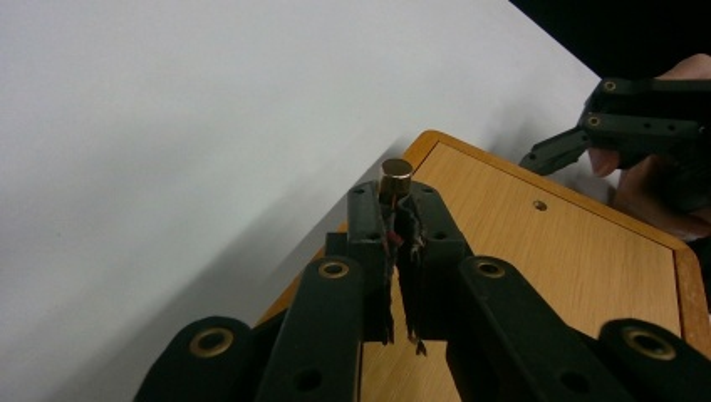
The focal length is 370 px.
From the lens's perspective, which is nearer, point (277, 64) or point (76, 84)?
point (76, 84)

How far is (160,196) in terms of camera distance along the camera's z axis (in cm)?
12.1

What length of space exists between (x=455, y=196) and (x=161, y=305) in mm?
105

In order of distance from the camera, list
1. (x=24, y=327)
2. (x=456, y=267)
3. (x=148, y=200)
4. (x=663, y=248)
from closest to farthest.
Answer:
1. (x=456, y=267)
2. (x=24, y=327)
3. (x=148, y=200)
4. (x=663, y=248)

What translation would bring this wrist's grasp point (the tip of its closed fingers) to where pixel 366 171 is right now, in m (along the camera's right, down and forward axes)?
(-0.005, -0.016, 0.057)

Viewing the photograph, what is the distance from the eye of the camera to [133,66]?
0.463 ft

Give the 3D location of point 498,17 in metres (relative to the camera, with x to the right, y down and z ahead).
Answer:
(0.138, -0.177, 0.348)

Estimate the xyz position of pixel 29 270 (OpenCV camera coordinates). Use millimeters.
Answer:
(-87, 18, 96)

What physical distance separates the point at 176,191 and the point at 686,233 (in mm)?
240

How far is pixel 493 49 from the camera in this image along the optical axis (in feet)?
0.997

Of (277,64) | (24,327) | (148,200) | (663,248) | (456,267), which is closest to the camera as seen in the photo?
(456,267)

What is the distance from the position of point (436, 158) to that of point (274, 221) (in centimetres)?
7.3

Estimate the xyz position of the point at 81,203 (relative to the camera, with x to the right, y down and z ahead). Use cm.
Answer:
(-8.3, 0.1, 10.9)

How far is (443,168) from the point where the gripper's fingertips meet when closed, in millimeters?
50

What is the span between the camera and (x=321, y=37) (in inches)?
8.03

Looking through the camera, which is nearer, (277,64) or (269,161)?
(269,161)

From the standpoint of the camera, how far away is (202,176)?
0.131 meters

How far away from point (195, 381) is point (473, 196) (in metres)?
0.117

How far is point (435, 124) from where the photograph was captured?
0.212 metres

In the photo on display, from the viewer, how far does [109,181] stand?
0.116 meters

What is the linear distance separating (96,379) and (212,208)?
5.8 cm

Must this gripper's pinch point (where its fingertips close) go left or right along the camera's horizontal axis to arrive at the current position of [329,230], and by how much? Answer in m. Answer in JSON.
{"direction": "left", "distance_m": 0.020}

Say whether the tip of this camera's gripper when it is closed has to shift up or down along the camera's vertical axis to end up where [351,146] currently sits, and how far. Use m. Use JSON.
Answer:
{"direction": "up", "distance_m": 0.028}

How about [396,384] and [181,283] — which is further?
[181,283]

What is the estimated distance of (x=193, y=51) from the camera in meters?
0.158

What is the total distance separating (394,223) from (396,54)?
0.176 meters

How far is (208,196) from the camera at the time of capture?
5.06 inches
